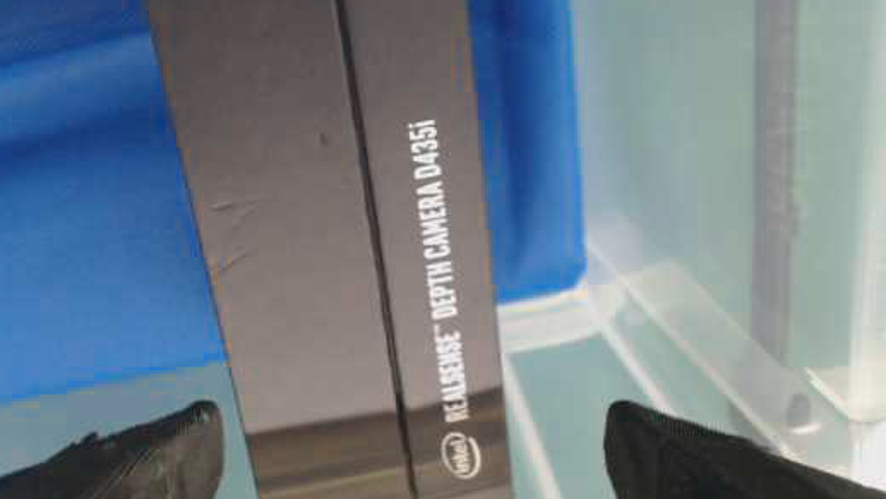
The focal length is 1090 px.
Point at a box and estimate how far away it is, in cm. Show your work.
Pixel: (340, 240)
Opposite edges: (205, 265), (485, 214)
Size in the image = sqrt((485 - 205)^2 + (265 - 214)^2) = 285 px
Physical size ≈ 5.2 cm
Distance = focal length * physical size / size in the image = 1090 * 5.2 / 285 = 19.9 cm
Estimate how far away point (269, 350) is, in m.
0.208
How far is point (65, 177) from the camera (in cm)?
28.0
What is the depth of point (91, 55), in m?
0.269
